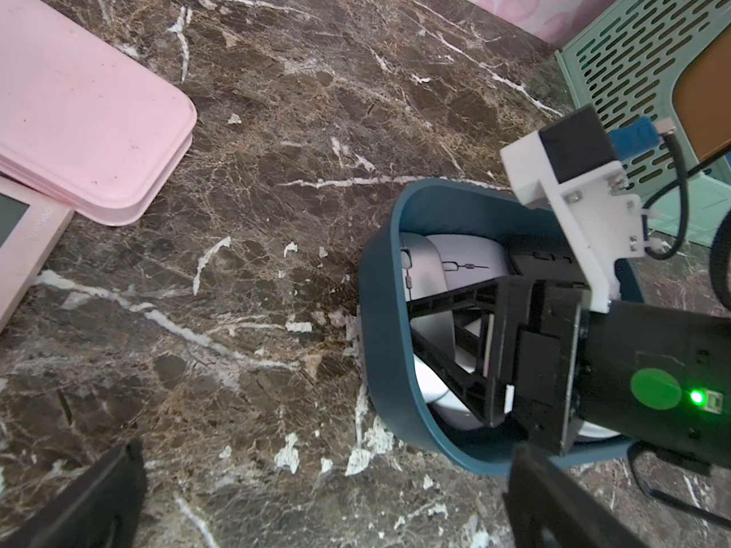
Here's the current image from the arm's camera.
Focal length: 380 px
From where this photo was taken, how far away is the spot at pixel (606, 306)? Measure in cm. Roughly is fine.
19

Work out how far the silver mouse @ (423, 268) is from the camera's viewpoint. Measure in cm. Roughly is fine.
28

What's the camera depth reading for the spot at pixel (487, 92)? Measure in cm. Roughly is fine.
46

the spot at pixel (141, 11) or the spot at pixel (380, 88) nearer to camera
spot at pixel (141, 11)

